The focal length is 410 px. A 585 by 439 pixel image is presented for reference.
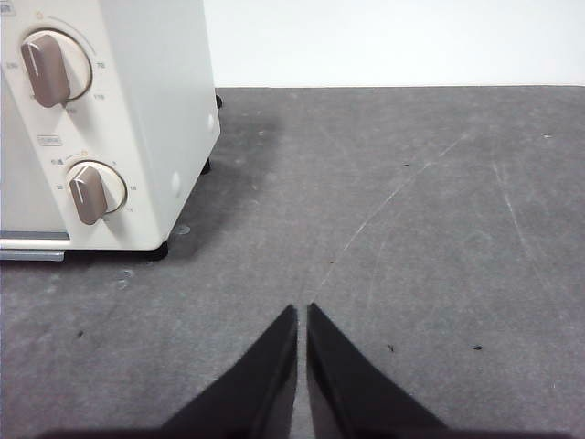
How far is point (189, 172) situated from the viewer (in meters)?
0.34

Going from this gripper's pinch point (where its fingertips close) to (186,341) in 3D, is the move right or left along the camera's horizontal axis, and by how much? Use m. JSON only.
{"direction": "left", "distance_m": 0.073}

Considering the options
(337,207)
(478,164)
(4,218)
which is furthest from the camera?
(478,164)

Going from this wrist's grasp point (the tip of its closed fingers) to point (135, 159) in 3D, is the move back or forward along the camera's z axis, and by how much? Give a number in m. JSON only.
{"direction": "forward", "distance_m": 0.126}

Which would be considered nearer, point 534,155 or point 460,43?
point 534,155

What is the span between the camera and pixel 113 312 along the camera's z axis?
0.922ft

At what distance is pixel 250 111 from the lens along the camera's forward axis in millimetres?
601

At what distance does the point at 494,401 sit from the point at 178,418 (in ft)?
0.69

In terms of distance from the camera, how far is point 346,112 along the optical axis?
59.5 cm

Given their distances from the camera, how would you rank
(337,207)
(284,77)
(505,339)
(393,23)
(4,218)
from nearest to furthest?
(505,339)
(4,218)
(337,207)
(393,23)
(284,77)

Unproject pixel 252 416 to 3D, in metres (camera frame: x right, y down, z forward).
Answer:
(-0.008, 0.033, 0.068)

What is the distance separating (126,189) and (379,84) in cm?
52.7

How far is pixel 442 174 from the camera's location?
0.44 meters

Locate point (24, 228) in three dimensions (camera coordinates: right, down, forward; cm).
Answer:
(-19.3, 0.7, 29.0)

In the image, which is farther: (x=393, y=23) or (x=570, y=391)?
(x=393, y=23)

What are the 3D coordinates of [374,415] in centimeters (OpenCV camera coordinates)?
(1.2, 3.2, 6.8)

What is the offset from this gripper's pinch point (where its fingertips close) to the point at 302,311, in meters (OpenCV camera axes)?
(0.001, 0.034, 0.157)

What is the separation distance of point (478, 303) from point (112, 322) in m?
0.25

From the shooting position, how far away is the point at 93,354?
0.25m

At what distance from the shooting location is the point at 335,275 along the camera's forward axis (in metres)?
0.31

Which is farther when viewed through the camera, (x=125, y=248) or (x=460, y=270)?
(x=460, y=270)

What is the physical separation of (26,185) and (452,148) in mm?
426

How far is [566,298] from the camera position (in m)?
0.29

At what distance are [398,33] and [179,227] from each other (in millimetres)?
476

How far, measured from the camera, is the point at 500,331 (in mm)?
265

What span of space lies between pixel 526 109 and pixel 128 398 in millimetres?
614

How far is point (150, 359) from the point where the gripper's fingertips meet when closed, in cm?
16.5
